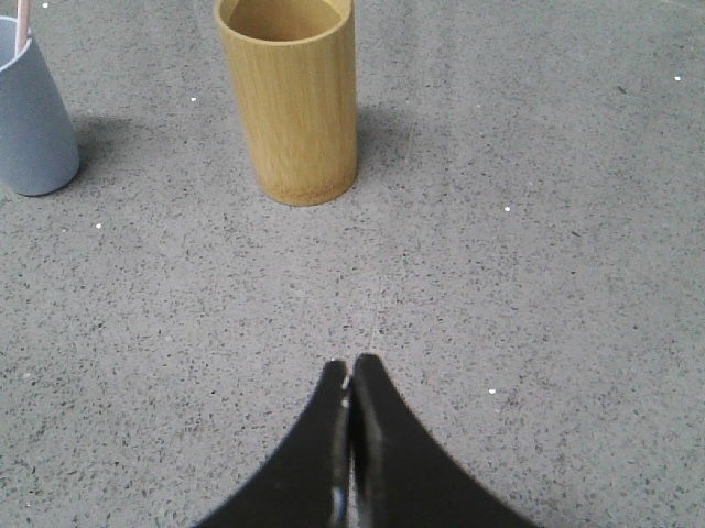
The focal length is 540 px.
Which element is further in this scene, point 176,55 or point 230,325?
point 176,55

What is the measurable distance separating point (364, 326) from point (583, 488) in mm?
143

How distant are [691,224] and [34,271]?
0.444 metres

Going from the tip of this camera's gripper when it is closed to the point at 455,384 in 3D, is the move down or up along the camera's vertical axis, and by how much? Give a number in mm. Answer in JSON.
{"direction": "down", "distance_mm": 44}

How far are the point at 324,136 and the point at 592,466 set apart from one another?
0.240 metres

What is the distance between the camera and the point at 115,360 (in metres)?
0.322

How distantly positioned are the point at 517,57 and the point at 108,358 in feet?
1.374

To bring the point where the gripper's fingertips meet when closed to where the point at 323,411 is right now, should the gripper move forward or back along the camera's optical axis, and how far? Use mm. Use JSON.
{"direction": "back", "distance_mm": 27}

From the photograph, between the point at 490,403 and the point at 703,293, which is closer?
the point at 490,403

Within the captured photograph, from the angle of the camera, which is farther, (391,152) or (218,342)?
(391,152)

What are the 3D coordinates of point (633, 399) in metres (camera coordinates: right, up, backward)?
(0.157, -0.082, -0.301)

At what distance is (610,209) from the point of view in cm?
38.5

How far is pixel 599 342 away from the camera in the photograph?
1.059 feet

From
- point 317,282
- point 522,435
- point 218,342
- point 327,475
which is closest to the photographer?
point 327,475

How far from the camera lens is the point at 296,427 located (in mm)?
86

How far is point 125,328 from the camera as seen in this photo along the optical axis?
0.334 m

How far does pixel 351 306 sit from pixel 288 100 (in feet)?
0.427

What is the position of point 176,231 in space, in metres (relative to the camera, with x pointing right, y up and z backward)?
(-0.120, 0.014, -0.380)

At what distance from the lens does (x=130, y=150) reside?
1.415ft

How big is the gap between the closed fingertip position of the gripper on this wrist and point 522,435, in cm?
20.7

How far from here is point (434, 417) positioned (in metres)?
0.297

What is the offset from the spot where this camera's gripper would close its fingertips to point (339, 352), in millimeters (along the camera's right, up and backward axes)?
(-8, -28, -205)

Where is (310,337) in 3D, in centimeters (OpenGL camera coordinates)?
(-2.3, -5.2, -32.8)

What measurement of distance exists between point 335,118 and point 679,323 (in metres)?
0.244

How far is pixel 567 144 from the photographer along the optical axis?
1.402 ft

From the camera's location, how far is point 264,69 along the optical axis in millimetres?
298

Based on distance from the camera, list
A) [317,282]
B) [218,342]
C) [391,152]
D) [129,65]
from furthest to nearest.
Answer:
[129,65]
[391,152]
[317,282]
[218,342]
